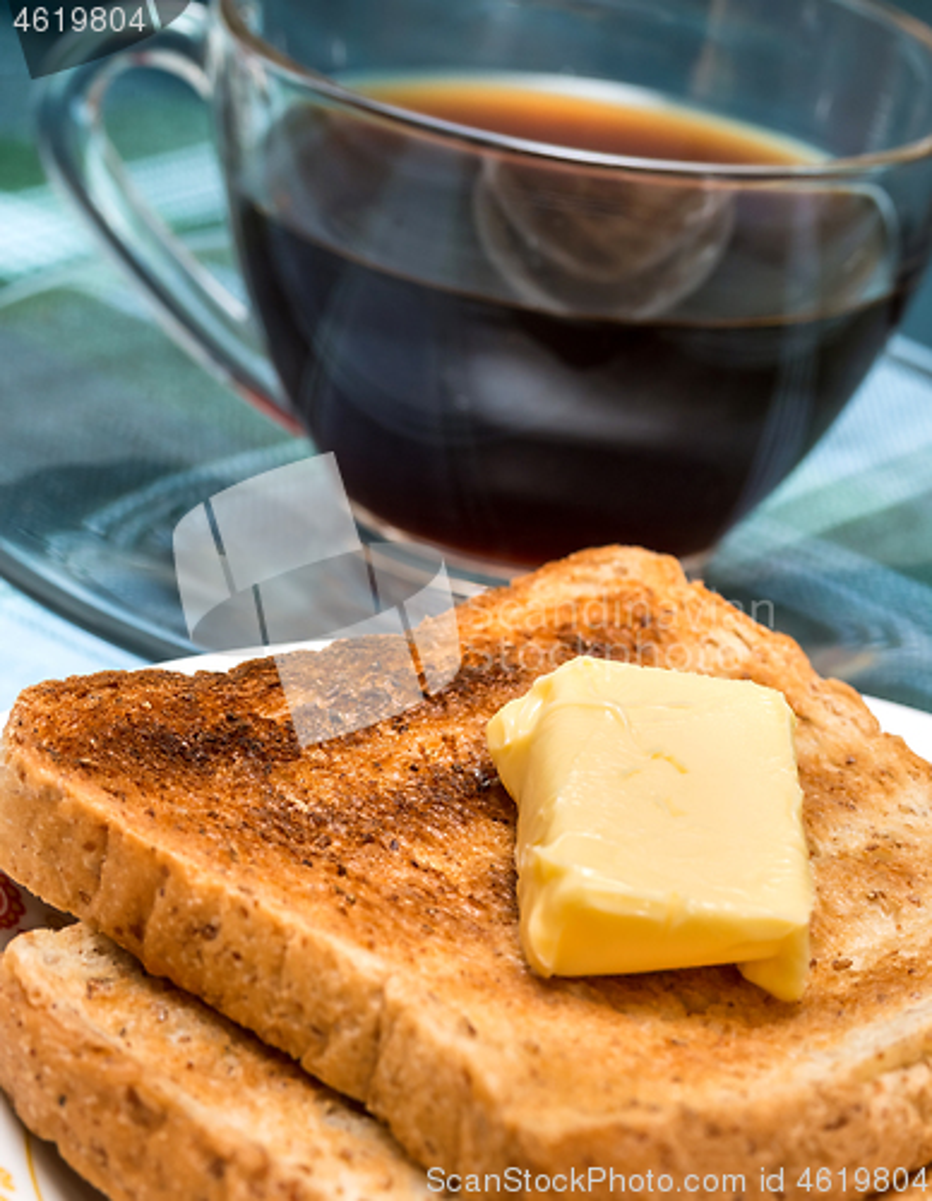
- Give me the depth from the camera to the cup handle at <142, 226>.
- Roughly 267 millimeters
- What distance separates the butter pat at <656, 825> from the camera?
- Roughly 170 millimeters
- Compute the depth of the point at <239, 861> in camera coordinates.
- Roughly 175 millimeters
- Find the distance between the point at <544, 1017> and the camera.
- Roughly 167 millimeters
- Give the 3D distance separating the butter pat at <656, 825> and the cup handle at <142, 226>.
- Roughly 132 millimeters
